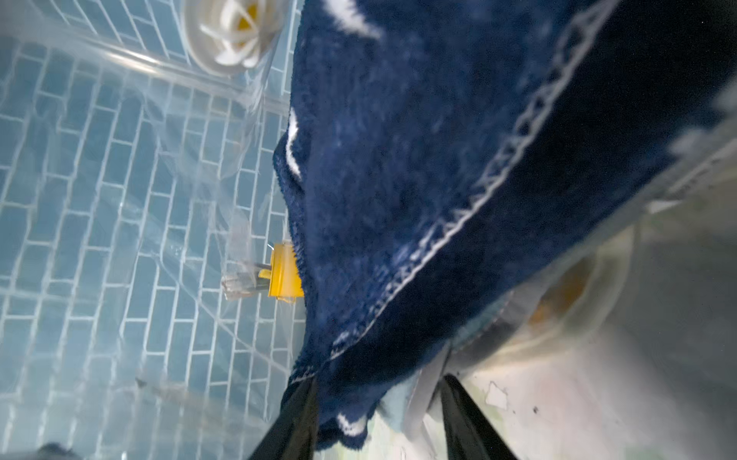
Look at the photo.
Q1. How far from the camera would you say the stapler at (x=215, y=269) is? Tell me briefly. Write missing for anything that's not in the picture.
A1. missing

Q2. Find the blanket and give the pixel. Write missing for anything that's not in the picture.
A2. (x=439, y=159)

